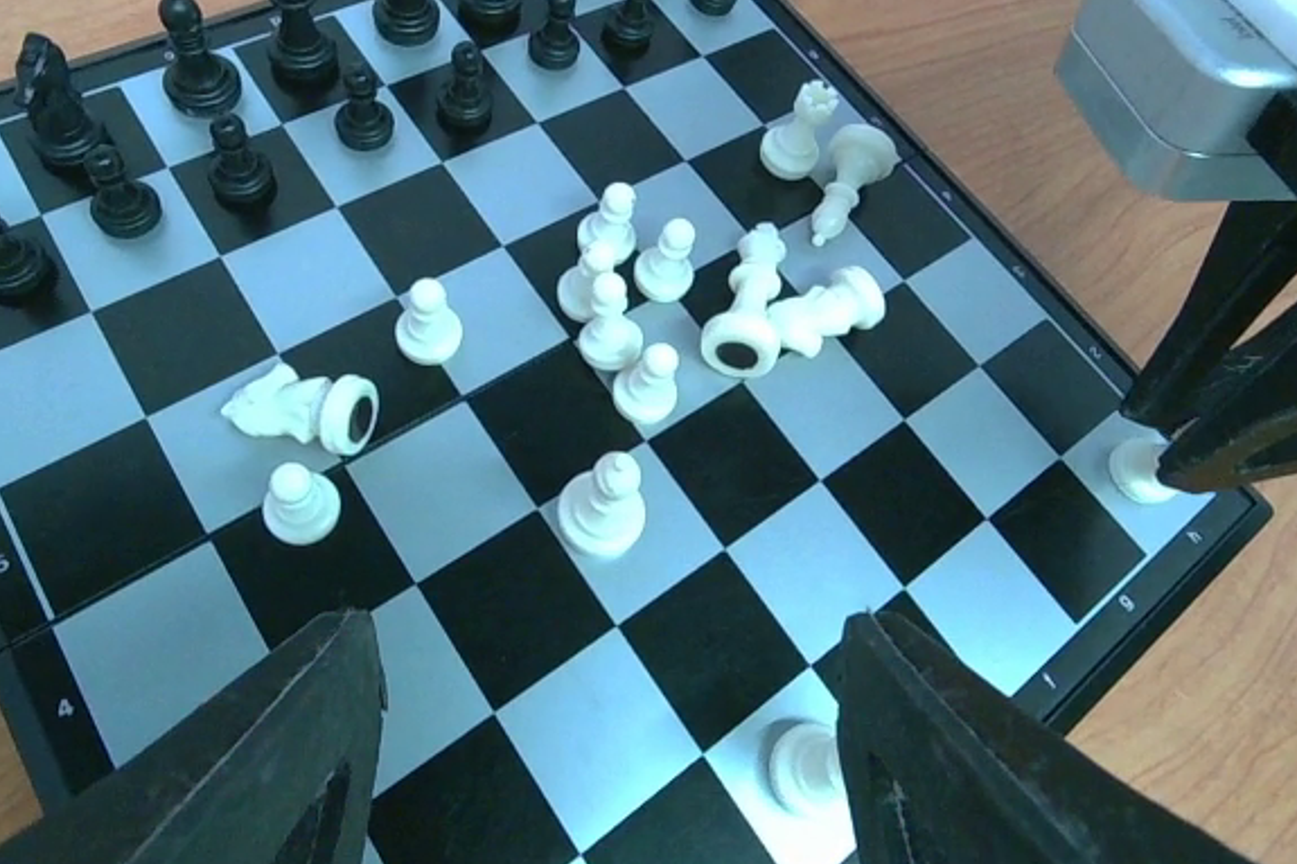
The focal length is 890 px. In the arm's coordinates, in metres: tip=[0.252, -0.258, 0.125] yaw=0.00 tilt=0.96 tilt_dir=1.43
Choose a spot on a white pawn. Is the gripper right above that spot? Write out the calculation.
White pawn: pixel (603, 508)
Going straight down, the gripper lands at: (519, 751)
Offset right in the image ≈ 0.013 m
Offset up in the image ≈ 0.045 m
Image right, in the arm's axes = (cos(yaw), sin(yaw)) = (cos(0.00), sin(0.00)) = (1.000, 0.000)
Image up, in the arm's axes = (-sin(yaw), cos(yaw)) = (0.000, 1.000)
Move = offset right * image right + offset up * image up = 0.013 * (1.000, 0.000) + 0.045 * (0.000, 1.000) = (0.013, 0.045) m
Goal = tip + move = (0.252, -0.258) + (0.013, 0.045) = (0.265, -0.213) m
Distance to move = sqrt(0.013^2 + 0.045^2) = 0.047 m
Lined up (within 0.02 m)? 0.047 >= 0.02, so no
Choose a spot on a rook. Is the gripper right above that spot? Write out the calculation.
Rook: pixel (1137, 465)
Going straight down, the gripper lands at: (519, 751)
Offset right in the image ≈ 0.158 m
Offset up in the image ≈ 0.069 m
Image right, in the arm's axes = (cos(yaw), sin(yaw)) = (cos(0.00), sin(0.00)) = (1.000, 0.000)
Image up, in the arm's axes = (-sin(yaw), cos(yaw)) = (0.000, 1.000)
Move = offset right * image right + offset up * image up = 0.158 * (1.000, 0.000) + 0.069 * (0.000, 1.000) = (0.158, 0.069) m
Goal = tip + move = (0.252, -0.258) + (0.158, 0.069) = (0.410, -0.189) m
Distance to move = sqrt(0.158^2 + 0.069^2) = 0.172 m
Lined up (within 0.02 m)? 0.172 >= 0.02, so no
